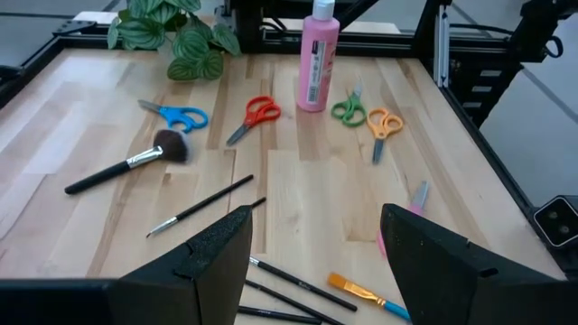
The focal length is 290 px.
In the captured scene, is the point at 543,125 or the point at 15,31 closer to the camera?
the point at 543,125

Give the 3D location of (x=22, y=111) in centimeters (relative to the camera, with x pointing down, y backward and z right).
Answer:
(-8.2, -44.2, -41.1)

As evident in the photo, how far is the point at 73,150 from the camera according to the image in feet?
1.295

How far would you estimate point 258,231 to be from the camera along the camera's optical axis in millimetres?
327

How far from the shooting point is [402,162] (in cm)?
41.2

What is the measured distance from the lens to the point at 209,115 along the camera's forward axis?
0.460 metres

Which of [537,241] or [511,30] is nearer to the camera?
[537,241]

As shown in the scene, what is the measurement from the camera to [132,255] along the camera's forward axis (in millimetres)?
300

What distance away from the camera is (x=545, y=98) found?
2.187 m

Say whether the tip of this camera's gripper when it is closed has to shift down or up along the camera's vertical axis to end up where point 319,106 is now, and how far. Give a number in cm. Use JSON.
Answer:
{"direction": "up", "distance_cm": 11.4}

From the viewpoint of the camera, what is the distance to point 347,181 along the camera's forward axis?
1.257ft

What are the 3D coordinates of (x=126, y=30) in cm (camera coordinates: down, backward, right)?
(-21.6, -46.3, -26.3)

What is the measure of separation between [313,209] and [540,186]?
69.66 inches

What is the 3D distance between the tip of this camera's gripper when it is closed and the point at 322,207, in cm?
24.8

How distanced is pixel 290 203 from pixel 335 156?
0.104 m

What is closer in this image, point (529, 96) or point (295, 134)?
point (295, 134)

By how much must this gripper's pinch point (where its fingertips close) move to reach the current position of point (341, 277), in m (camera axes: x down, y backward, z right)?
(0.094, -0.183, 0.040)

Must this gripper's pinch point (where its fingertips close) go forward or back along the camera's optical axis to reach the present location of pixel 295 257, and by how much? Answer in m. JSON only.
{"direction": "forward", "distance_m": 0.199}

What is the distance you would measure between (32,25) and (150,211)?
11.191 ft

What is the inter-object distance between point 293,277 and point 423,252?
0.232 meters

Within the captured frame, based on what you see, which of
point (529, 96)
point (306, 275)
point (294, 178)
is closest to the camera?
point (306, 275)

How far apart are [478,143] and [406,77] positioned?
197 mm

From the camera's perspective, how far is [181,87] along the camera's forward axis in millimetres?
507

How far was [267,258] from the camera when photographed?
1.004ft

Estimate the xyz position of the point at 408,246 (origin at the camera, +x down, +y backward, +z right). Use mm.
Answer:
(24, -86, 35)

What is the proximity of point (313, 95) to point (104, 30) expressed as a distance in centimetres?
48.0

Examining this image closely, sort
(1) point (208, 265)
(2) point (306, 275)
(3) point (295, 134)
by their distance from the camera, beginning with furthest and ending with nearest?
(3) point (295, 134) → (2) point (306, 275) → (1) point (208, 265)
